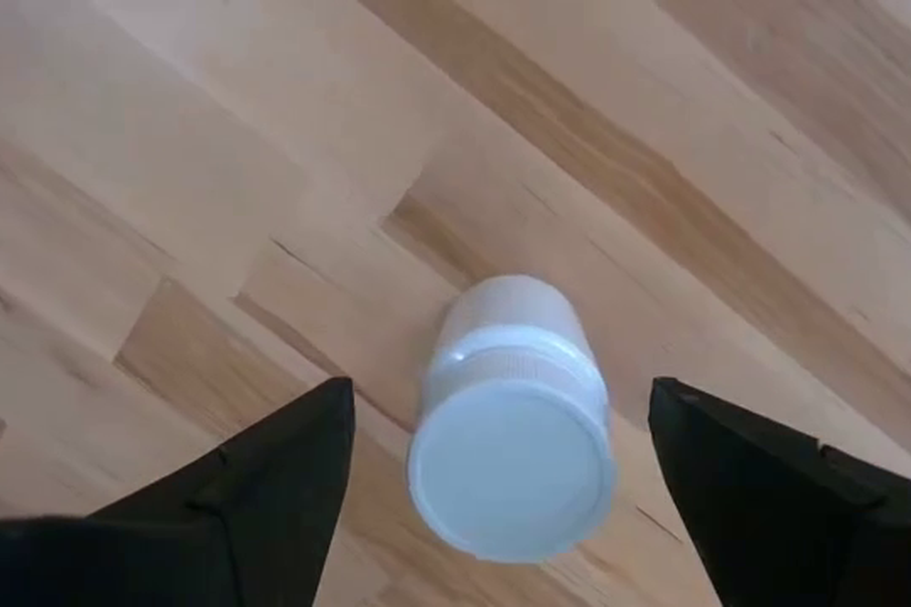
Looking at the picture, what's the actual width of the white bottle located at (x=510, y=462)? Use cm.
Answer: 3.1cm
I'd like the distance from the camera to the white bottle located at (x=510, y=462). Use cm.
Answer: 9.2cm
